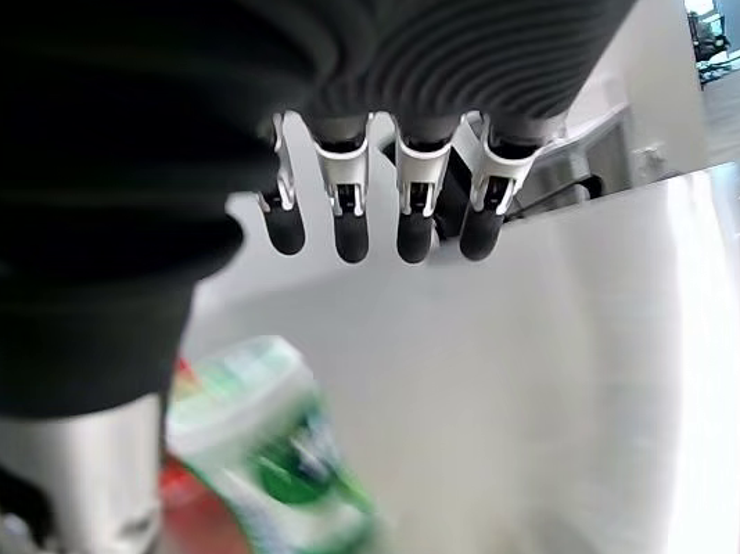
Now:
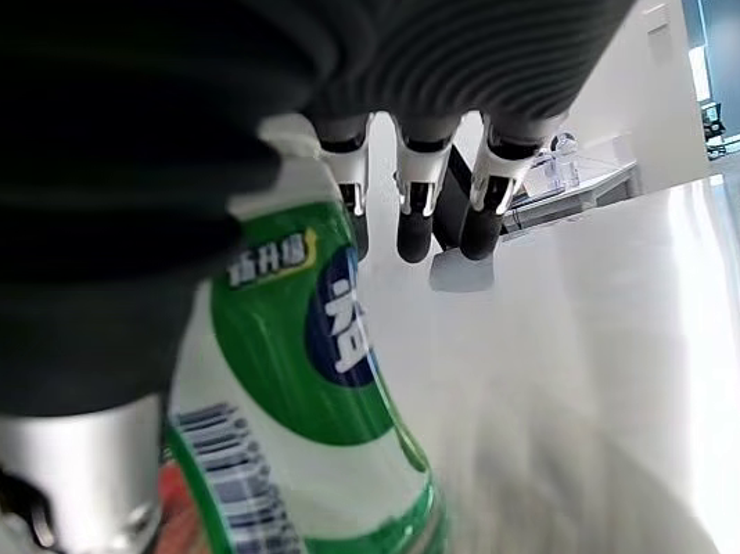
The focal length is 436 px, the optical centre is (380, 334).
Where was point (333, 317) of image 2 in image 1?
[301, 450]
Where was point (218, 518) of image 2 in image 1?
[252, 547]
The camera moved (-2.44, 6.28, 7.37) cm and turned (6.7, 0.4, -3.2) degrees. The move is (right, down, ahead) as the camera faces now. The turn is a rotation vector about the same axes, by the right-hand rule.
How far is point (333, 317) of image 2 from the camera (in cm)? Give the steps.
Match in image 1: (301, 450)
Lens distortion: small
With the camera's turn undone = (301, 450) rotated by (-6.7, -0.4, 3.2) degrees = (287, 502)
Parallax in y = 502 − 317 = 185 px
Pixels from centre = 502 − 334 = 168 px
Depth = (focal length × move down − pixels from centre × move ahead) ÷ parallax = (436 × 6.28 − 168 × 7.37) ÷ 185 = (2738.08 − 1238.16) ÷ 185 = 1499.92 ÷ 185 = 8.1 cm
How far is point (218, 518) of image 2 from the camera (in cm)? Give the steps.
Match in image 1: (252, 547)
Lens distortion: small
With the camera's turn undone = (252, 547) rotated by (-6.7, -0.4, 3.2) degrees = (226, 607)
Parallax in y = 607 − 518 = 89 px
Pixels from centre = 607 − 334 = 273 px
Depth = (focal length × move down − pixels from centre × move ahead) ÷ parallax = (436 × 6.28 − 273 × 7.37) ÷ 89 = (2738.08 − 2012.01) ÷ 89 = 726.07 ÷ 89 = 8.2 cm
